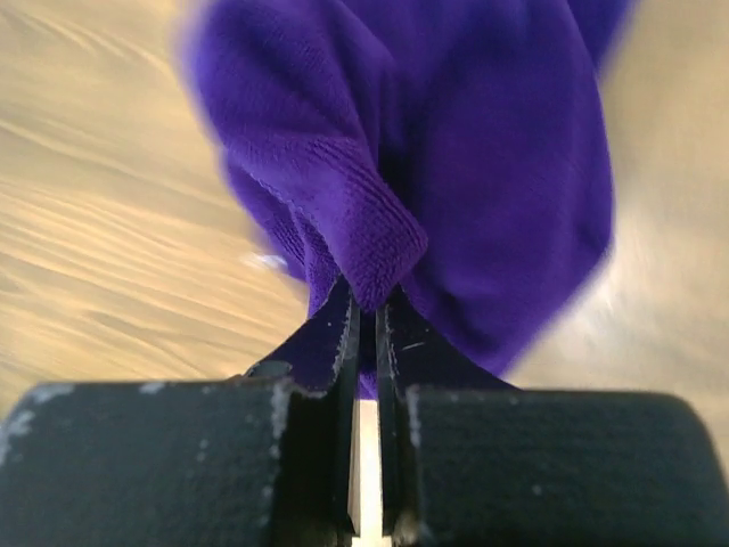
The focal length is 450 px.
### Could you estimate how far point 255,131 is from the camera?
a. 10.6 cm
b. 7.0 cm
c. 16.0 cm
c.

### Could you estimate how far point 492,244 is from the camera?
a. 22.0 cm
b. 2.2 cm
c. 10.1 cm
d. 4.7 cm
a.

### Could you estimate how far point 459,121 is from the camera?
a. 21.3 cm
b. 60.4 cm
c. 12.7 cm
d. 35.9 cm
a.

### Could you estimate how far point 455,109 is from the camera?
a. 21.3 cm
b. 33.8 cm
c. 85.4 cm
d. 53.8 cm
a.

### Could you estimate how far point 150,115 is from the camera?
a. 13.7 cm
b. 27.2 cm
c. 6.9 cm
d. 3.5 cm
b.

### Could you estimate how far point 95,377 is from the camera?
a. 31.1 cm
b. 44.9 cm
a.

